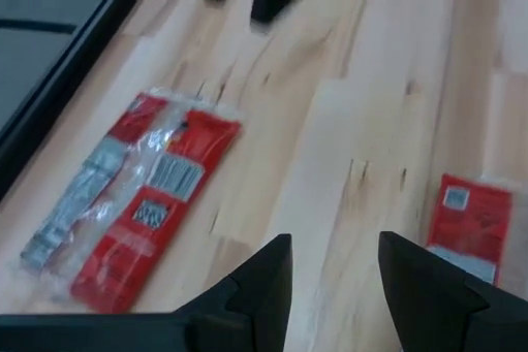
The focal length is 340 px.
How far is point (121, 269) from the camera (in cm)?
21.4
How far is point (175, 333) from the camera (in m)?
0.036
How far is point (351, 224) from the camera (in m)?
0.222
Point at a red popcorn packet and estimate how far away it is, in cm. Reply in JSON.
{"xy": [120, 263], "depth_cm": 21.5}
